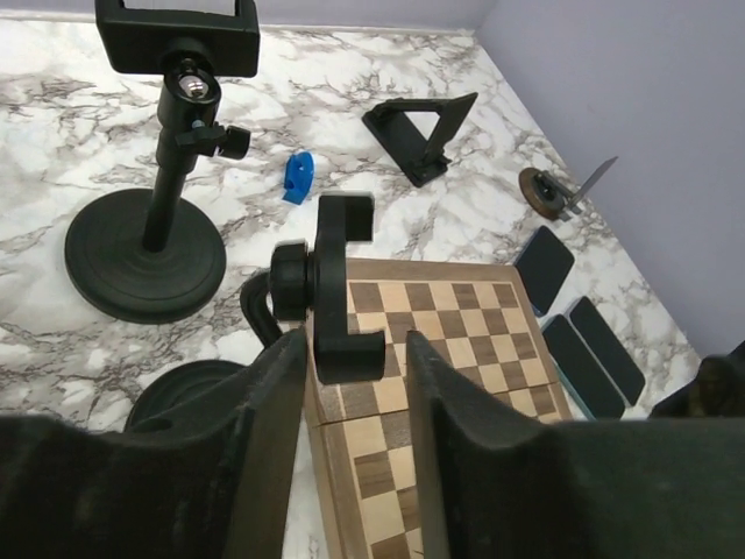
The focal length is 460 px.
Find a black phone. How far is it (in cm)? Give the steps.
Position in the image: (590, 325)
Endpoints: (575, 304), (639, 394)
Apparent span = √((639 − 575)² + (394 − 304)²) = 110 px
Actual span ≈ 14.5 cm
Depth = focal length × actual span ÷ apparent span = 460 × 14.5 ÷ 110 = 60.6 cm
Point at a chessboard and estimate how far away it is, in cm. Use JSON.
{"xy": [472, 311], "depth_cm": 47.7}
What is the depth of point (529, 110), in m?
0.83
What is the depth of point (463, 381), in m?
0.10
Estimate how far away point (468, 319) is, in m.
0.47
